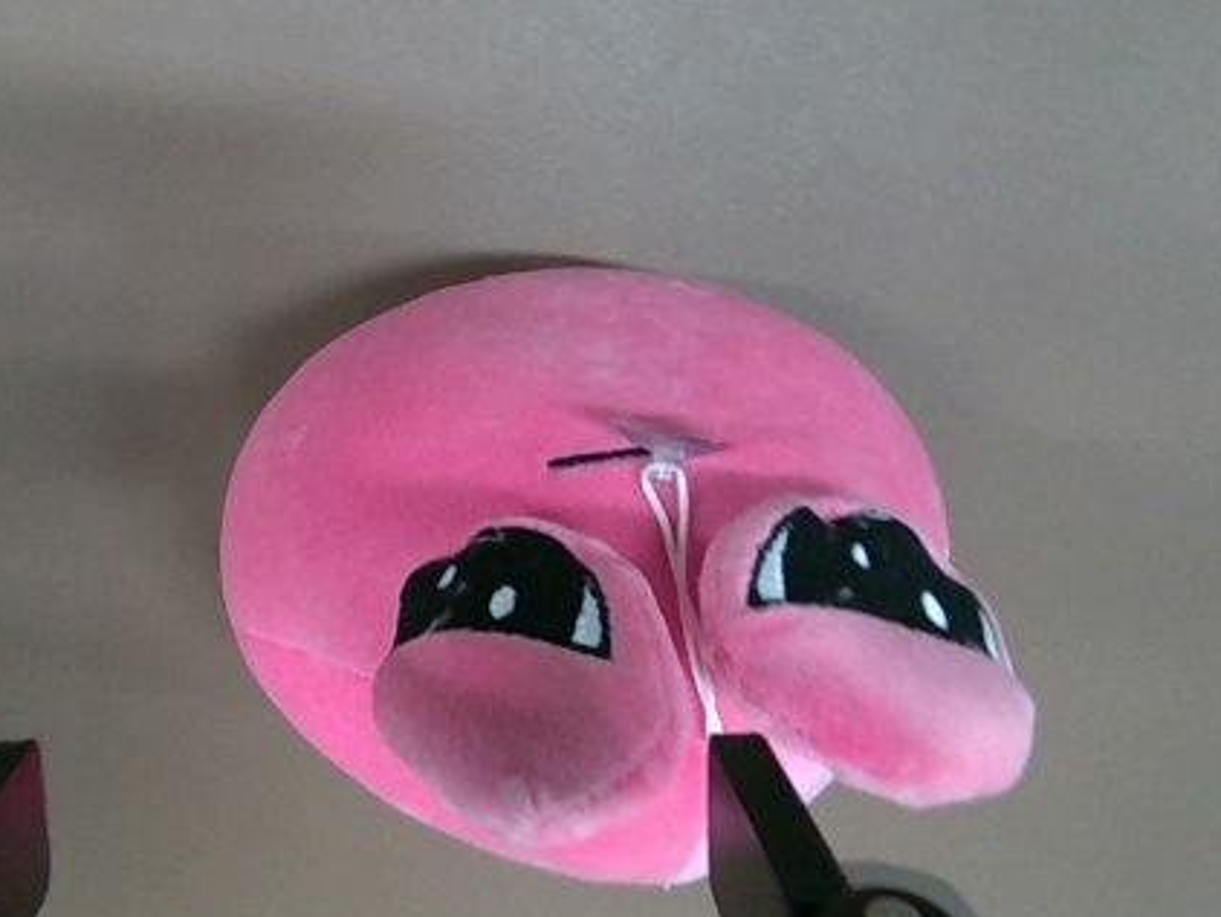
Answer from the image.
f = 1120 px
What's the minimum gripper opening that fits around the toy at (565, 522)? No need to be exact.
17 centimeters
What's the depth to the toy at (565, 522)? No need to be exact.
21 centimeters
